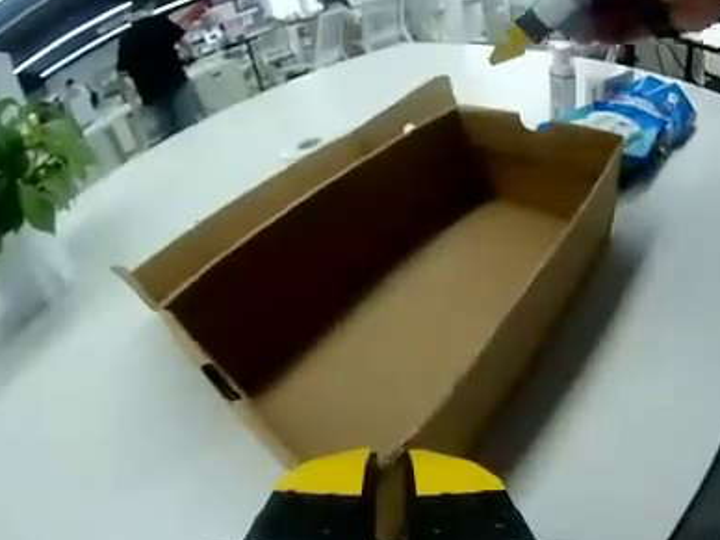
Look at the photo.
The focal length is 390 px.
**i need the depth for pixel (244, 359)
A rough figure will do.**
10 inches.

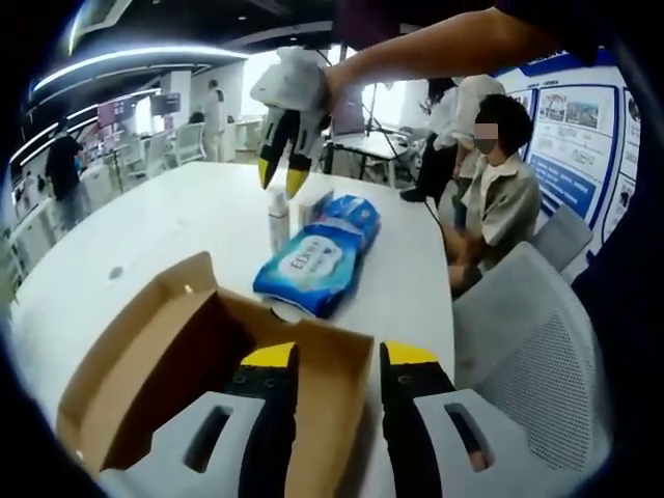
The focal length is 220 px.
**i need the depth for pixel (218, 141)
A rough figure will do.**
107 inches.

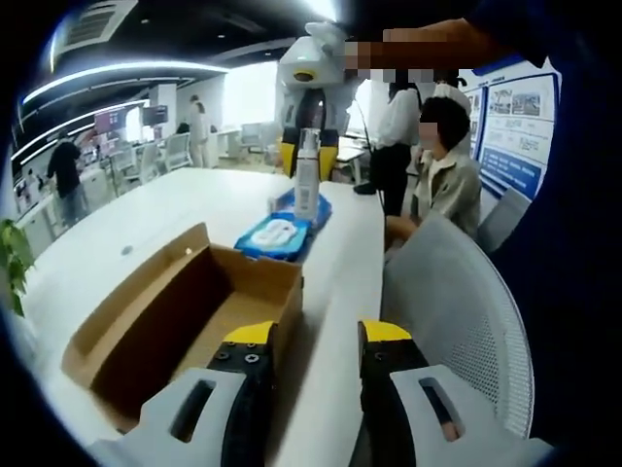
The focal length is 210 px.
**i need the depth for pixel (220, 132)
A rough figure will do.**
145 inches.

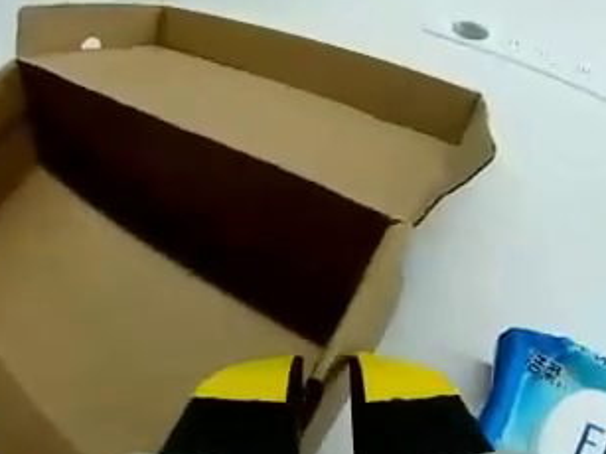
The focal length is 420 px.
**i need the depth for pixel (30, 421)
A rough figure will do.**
7 inches.

